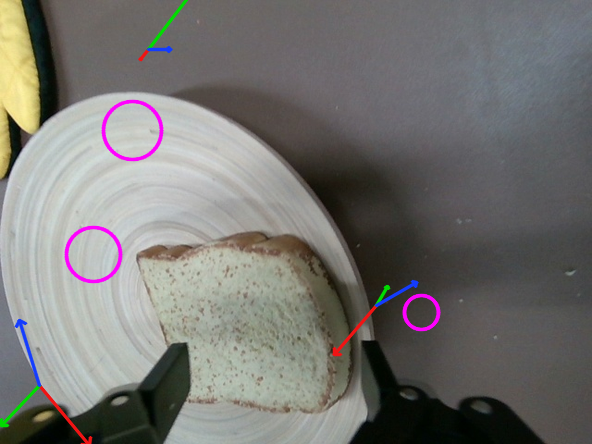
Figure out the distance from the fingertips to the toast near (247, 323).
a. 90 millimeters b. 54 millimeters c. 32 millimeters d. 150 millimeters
b. 54 millimeters

